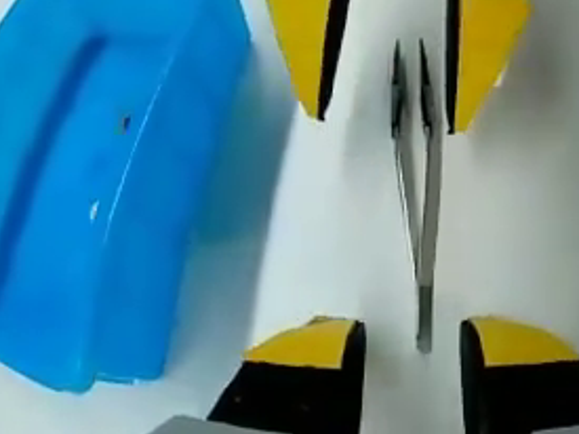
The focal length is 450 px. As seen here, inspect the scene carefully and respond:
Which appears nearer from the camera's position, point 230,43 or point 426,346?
point 426,346

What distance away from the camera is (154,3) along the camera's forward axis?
18.9 centimetres

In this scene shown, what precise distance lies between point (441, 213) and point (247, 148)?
0.255 feet

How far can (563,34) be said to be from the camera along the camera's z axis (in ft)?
0.53

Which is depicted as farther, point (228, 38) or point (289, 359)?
point (228, 38)

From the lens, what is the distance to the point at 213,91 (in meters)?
0.17

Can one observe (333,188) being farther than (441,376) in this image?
Yes

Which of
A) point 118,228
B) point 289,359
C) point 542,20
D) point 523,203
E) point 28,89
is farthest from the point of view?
point 28,89

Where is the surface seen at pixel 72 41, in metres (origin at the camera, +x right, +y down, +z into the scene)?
(-0.124, -0.085, 0.211)

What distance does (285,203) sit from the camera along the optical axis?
0.16 meters

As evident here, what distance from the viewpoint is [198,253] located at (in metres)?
0.16

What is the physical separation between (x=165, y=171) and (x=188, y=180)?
1.8cm

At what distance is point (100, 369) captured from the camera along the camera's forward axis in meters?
0.11

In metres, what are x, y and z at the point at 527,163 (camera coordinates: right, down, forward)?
(0.086, -0.018, 0.144)

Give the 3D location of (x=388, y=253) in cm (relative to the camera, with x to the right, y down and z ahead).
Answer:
(3.2, 1.3, 14.5)

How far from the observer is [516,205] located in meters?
0.14

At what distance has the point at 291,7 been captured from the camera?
0.12 meters

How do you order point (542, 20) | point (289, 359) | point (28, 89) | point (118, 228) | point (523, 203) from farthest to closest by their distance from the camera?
point (28, 89) > point (542, 20) > point (523, 203) > point (118, 228) > point (289, 359)

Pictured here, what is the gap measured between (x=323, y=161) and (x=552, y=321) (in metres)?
0.10

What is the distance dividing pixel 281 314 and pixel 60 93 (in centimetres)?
16.1

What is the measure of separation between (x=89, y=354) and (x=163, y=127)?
0.235 feet

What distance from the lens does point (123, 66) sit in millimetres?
207

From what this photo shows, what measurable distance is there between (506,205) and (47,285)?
183 millimetres
